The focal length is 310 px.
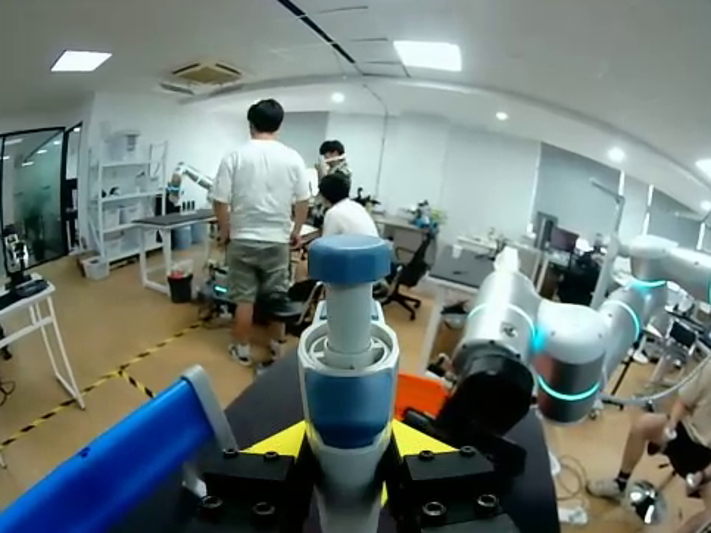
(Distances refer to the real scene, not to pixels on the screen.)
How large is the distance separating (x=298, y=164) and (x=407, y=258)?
1711mm

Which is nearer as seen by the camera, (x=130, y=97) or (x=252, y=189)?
(x=252, y=189)

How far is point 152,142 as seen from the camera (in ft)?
12.684

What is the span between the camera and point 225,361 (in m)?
1.936

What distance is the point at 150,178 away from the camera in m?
3.907

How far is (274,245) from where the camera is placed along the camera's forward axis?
1.735 m

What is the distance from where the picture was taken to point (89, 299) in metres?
2.426

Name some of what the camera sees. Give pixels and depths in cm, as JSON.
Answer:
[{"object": "pipette", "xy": [349, 380], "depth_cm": 7.3}]

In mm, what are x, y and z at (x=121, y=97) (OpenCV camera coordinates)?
(-3290, -2599, 3076)

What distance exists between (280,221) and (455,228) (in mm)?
3893

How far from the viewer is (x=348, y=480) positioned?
0.274 ft

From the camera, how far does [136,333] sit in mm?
2043

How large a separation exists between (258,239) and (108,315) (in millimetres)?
1903

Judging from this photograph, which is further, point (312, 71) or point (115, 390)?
point (312, 71)

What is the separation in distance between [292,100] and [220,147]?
171.6 centimetres

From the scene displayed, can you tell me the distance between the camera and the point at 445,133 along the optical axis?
4670 mm

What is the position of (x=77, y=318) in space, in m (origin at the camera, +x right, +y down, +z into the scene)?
(-2.598, 0.383, 2.030)

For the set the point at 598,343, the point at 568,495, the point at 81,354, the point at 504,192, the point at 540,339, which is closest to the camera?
the point at 598,343
